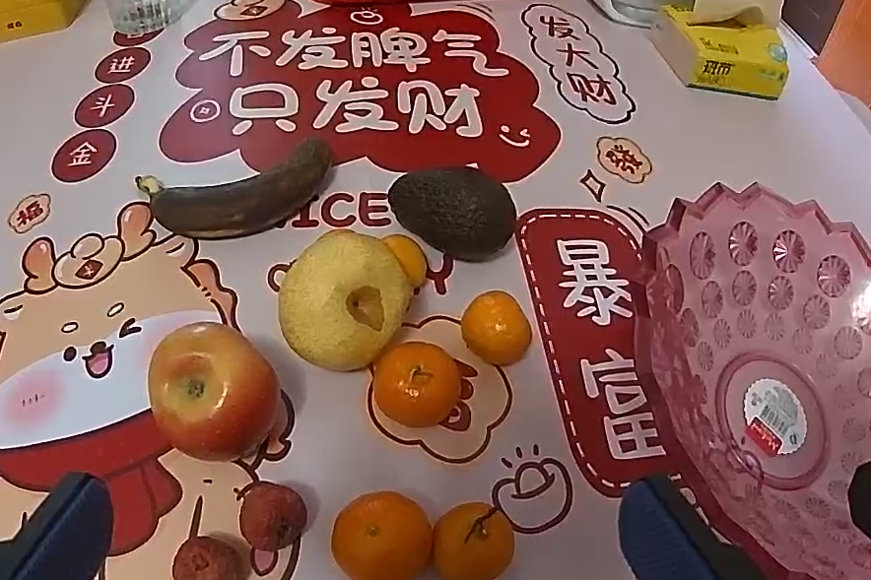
Looking from the camera, should the label 'the dark avocado is on the right of the blackened banana' be rejected? Answer: no
If a cover slid in from the right edge of the image, would the blackened banana be hidden after or before the dark avocado? Answer: after
